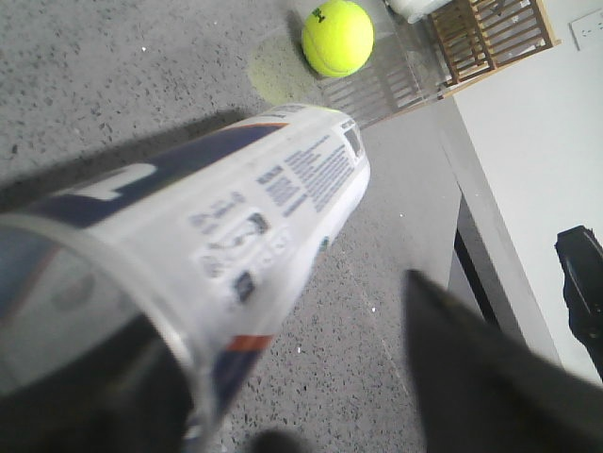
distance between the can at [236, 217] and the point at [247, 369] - 4.1 centimetres
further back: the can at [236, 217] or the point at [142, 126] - the point at [142, 126]
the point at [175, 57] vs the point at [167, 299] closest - the point at [167, 299]
